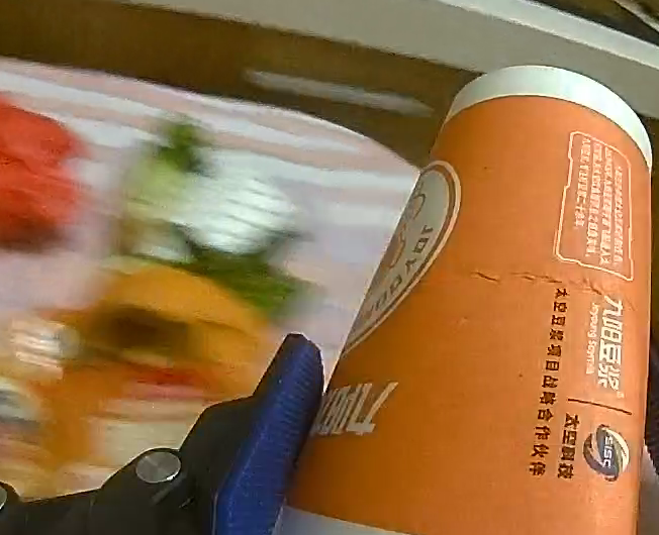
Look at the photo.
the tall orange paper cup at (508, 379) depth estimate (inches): 3
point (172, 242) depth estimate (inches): 11
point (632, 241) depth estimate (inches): 4
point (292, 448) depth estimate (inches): 4
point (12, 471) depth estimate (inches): 7
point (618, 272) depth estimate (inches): 4
